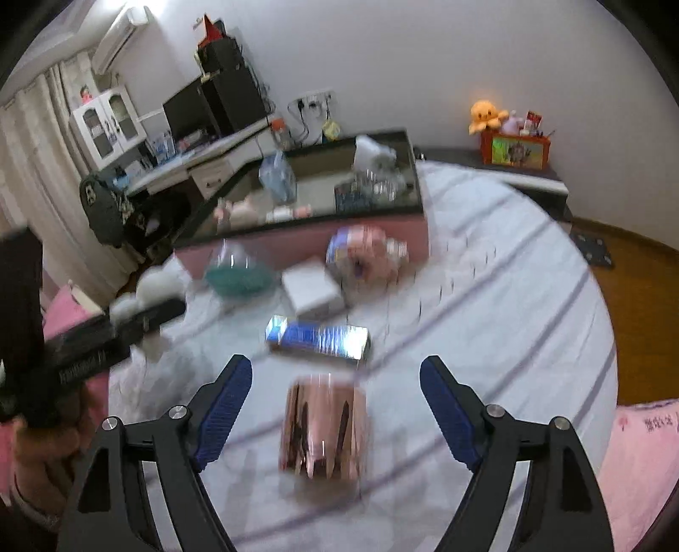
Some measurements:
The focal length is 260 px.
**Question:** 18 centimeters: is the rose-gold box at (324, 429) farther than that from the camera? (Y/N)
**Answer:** N

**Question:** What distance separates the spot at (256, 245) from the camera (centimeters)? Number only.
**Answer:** 23.7

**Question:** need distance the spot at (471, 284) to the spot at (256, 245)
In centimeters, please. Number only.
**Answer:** 19.2

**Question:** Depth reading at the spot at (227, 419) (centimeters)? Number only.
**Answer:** 8.2

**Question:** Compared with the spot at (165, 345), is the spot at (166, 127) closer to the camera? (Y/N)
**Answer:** N

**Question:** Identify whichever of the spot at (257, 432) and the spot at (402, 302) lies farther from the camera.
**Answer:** spot at (402, 302)

